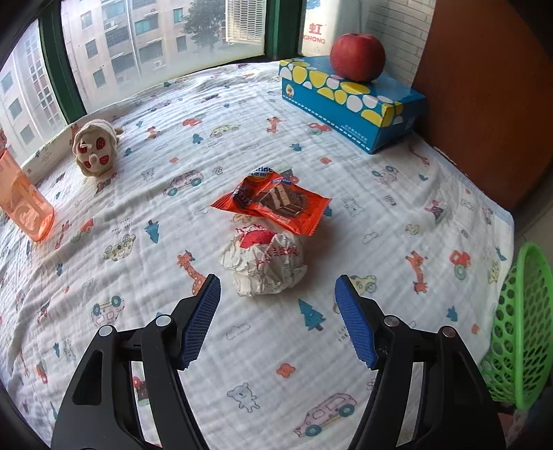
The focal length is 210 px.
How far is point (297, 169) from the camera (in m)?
0.258
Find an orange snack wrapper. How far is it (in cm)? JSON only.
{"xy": [277, 204], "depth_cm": 19.1}
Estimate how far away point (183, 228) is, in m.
0.208
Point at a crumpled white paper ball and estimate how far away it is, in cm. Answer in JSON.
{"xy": [264, 263], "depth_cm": 14.3}
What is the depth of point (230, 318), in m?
0.163
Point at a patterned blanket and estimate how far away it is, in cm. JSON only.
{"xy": [242, 346], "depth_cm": 15.1}
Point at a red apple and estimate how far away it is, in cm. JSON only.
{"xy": [358, 57], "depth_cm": 20.9}
